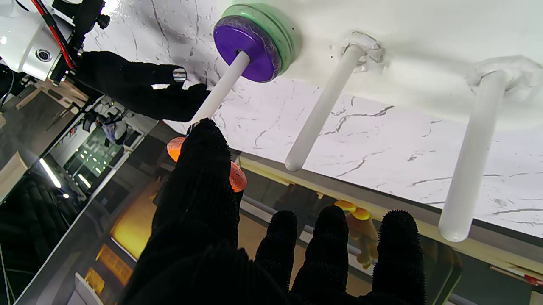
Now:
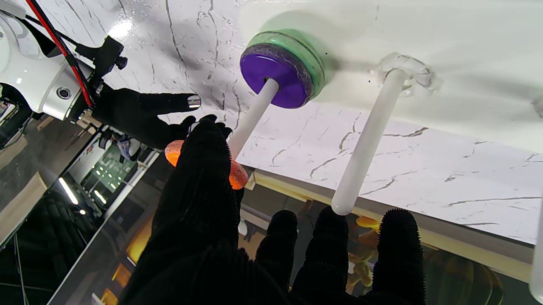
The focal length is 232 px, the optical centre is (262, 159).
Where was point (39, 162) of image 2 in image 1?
[18, 142]
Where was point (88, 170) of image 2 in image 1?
[71, 153]
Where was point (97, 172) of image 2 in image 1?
[81, 155]
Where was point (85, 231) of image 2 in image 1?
[68, 215]
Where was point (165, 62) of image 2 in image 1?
[147, 37]
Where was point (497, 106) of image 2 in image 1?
[437, 81]
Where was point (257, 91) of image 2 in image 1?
[229, 63]
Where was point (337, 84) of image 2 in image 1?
[304, 60]
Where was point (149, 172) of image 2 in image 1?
[135, 154]
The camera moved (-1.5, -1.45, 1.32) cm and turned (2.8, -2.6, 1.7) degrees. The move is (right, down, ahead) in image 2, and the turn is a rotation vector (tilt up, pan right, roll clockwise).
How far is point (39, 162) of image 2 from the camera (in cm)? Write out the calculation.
Match in image 1: (18, 142)
Lens distortion: small
Without the rotation = (18, 142) rotated by (-2.8, 2.6, -1.7) degrees = (39, 161)
Parallax in y = 161 - 162 = -1 px, too small to triangulate
Depth by eye: about 163.1 cm
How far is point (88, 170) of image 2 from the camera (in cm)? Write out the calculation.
Match in image 1: (71, 153)
Lens distortion: small
Without the rotation = (71, 153) rotated by (-2.8, 2.6, -1.7) degrees = (88, 170)
Parallax in x = 88 - 88 = 0 px, too small to triangulate
Depth by eye: about 457.9 cm
